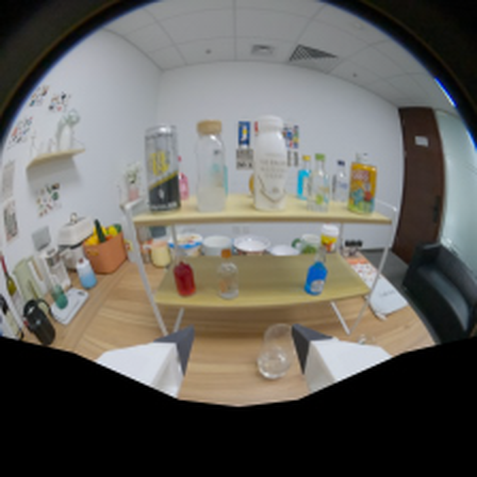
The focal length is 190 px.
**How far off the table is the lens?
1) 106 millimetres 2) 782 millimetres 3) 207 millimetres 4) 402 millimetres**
4) 402 millimetres

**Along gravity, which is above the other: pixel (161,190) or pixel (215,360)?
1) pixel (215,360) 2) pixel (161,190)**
2) pixel (161,190)

